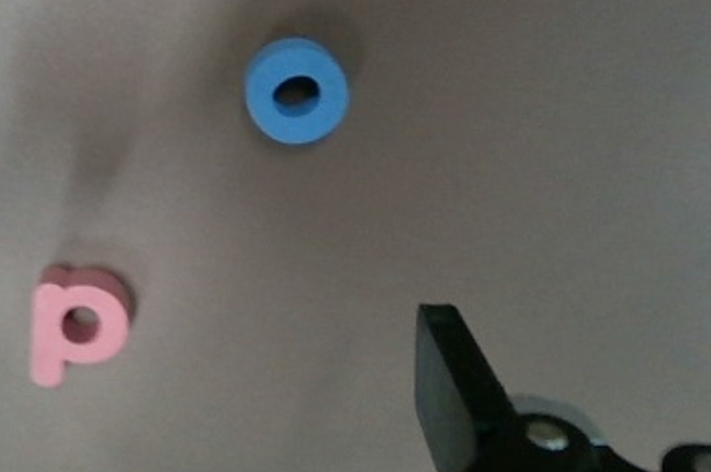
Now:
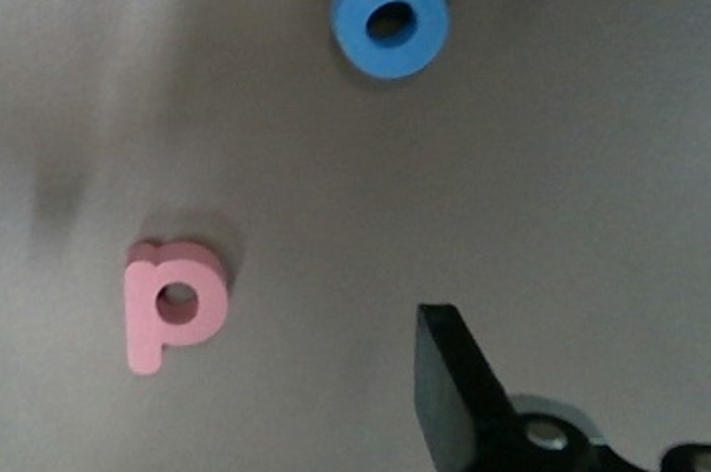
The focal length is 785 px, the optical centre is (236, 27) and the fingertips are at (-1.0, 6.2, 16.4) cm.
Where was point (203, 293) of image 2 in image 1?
[106, 318]
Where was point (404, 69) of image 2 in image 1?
[305, 137]
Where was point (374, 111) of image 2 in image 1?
[275, 171]
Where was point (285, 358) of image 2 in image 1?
[178, 383]
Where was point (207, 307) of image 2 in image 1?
[108, 331]
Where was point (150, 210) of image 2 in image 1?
[67, 237]
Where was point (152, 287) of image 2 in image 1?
[59, 308]
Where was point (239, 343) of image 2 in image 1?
[138, 366]
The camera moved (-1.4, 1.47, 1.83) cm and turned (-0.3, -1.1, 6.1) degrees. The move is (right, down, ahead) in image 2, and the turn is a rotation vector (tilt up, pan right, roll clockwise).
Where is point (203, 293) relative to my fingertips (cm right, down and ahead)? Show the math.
Match in image 1: (106, 318)
Lens distortion: small
With the camera's turn undone = (106, 318) rotated by (0.3, 1.1, -6.1) degrees = (153, 324)
Parallax in x = 153 - 203 = -50 px
Pixels from centre = 153 - 236 = -83 px
Depth = (focal length × move right - pixels from centre × move ahead) / parallax = (785 × (-1.4) - (-83) × 1.83) / (-50) = (-1099 - (-151.89)) / (-50) = -947.11 / (-50) = 18.9 cm
Right of the camera = (x - centre x) × depth / focal length = (203 - 236) × 18.9 / 785 = -0.8 cm
Down from the camera = (y - centre y) × depth / focal length = (293 - 27) × 18.9 / 785 = 6.4 cm
Offset = (right, down, depth) - fingertips = (-0.8, 6.4, 18.9) - (-1.0, 6.2, 16.4) = (0.2, 0.2, 2.5) cm
Would the fingertips close on that exact spot? no
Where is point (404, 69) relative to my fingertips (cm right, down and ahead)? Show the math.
Match in image 1: (305, 137)
Lens distortion: small
With the camera's turn undone = (305, 137) rotated by (0.3, 1.1, -6.1) degrees = (331, 124)
Parallax in x = 331 - 404 = -73 px
Pixels from centre = 331 - 236 = 95 px
Depth = (focal length × move right - pixels from centre × move ahead) / parallax = (785 × (-1.4) - 95 × 1.83) / (-73) = (-1099 - 173.85) / (-73) = -1272.85 / (-73) = 17.4 cm
Right of the camera = (x - centre x) × depth / focal length = (404 - 236) × 17.4 / 785 = 3.7 cm
Down from the camera = (y - centre y) × depth / focal length = (69 - 27) × 17.4 / 785 = 0.9 cm
Offset = (right, down, depth) - fingertips = (3.7, 0.9, 17.4) - (-1.0, 6.2, 16.4) = (4.7, -5.3, 1.0) cm
Would the fingertips close on that exact spot? no
